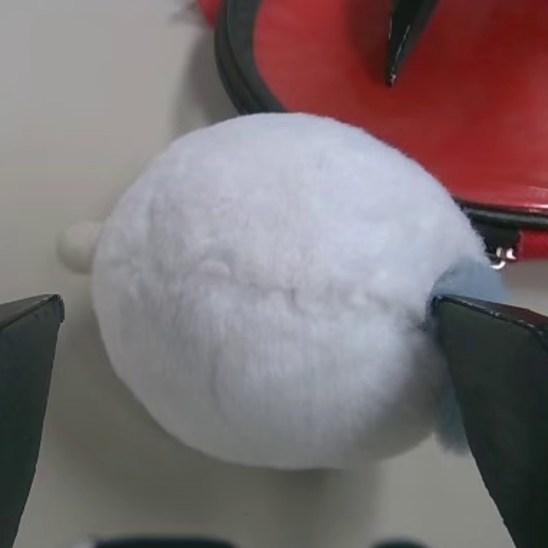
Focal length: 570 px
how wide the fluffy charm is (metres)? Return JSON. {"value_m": 0.069}
